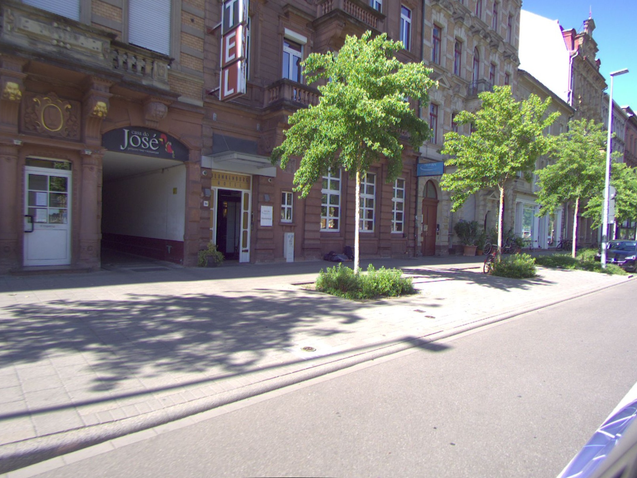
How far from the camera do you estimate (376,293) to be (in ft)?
29.7

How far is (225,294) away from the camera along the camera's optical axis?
762 cm

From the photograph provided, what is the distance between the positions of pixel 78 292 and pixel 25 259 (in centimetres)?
332

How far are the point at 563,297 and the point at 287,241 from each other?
8.29 m

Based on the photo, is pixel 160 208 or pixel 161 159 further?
pixel 160 208

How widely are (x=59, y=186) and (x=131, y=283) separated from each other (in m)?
4.99

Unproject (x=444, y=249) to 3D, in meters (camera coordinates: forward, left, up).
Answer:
(21.89, -6.78, -0.53)

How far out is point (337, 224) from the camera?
55.0 ft

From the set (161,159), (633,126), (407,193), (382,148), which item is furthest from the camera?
(633,126)

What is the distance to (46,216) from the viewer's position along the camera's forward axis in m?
9.19

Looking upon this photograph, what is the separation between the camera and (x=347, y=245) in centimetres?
1593

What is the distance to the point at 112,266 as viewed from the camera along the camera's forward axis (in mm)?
10529

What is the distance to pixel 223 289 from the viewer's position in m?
8.18

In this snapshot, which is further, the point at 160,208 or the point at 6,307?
the point at 160,208

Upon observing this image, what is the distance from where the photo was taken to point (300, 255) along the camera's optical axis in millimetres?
14687

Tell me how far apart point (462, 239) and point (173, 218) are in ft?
55.4

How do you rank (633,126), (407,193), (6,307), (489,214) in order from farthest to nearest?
(633,126) → (489,214) → (407,193) → (6,307)

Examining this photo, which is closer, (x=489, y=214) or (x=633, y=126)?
(x=489, y=214)

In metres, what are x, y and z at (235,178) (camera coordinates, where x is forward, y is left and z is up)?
(12.98, 2.76, 1.95)

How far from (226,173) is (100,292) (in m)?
6.47

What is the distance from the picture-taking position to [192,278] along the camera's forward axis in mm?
9199

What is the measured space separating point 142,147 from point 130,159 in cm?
127

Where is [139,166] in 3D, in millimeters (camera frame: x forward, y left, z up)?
(12942, 6022, 2345)
